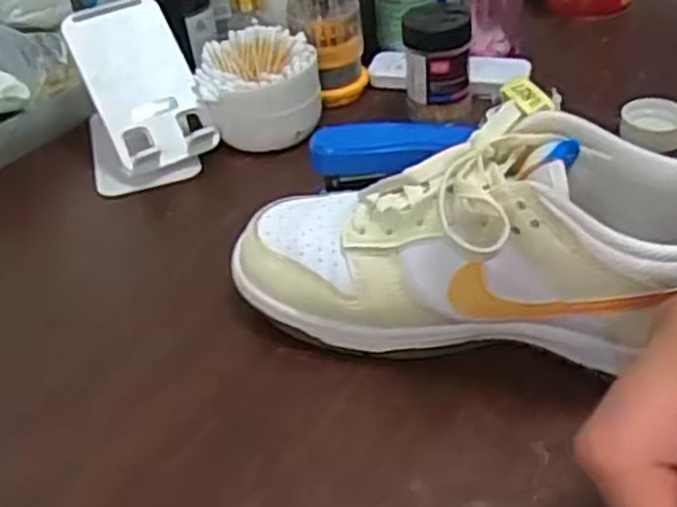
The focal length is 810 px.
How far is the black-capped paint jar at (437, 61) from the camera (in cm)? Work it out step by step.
Opposite edges: (437, 2), (438, 122)
True size ≈ 8.2 cm
Size in the image = √((438 − 437)² + (122 − 2)²) = 120 px
Depth = focal length × true size ÷ size in the image = 810 × 8.2 ÷ 120 = 55.3 cm
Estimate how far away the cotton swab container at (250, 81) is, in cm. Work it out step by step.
Opposite edges: (256, 25), (256, 153)
True size ≈ 8.8 cm
Size in the image = 153 − 25 = 128 px
Depth = focal length × true size ÷ size in the image = 810 × 8.8 ÷ 128 = 55.7 cm
